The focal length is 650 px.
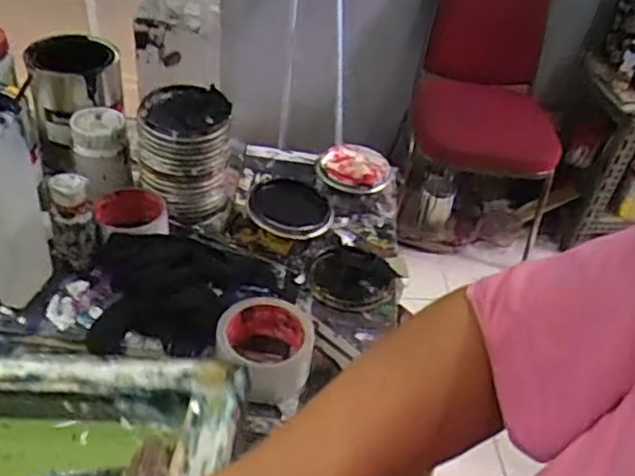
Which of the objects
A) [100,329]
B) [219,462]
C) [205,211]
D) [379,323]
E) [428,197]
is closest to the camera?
[219,462]

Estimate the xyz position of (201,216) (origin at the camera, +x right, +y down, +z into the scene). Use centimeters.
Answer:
(-14.2, -2.6, 78.9)

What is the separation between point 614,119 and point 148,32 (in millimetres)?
1897

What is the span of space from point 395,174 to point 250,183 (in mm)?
213

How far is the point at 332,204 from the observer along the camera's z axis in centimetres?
85.8

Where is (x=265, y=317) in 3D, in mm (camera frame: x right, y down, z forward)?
(-52, 80, 647)

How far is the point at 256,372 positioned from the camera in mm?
602

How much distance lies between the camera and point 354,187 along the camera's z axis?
2.954ft

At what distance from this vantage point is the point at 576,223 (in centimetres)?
220.4

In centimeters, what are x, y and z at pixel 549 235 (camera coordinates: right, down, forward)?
(80.5, -0.7, 225.4)

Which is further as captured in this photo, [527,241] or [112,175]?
[527,241]

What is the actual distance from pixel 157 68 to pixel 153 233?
0.724 feet

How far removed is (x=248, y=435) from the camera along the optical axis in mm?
594

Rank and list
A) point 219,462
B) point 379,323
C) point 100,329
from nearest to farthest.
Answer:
point 219,462 < point 100,329 < point 379,323

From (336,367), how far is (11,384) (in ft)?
1.022

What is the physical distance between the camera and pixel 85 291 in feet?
2.210

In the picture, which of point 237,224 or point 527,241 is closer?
point 237,224

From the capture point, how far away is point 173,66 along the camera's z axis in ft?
2.649

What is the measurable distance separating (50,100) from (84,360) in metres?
0.403

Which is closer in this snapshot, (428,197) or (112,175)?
(112,175)

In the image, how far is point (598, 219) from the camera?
7.049 ft

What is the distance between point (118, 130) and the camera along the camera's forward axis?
747 millimetres

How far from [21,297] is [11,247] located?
74 mm
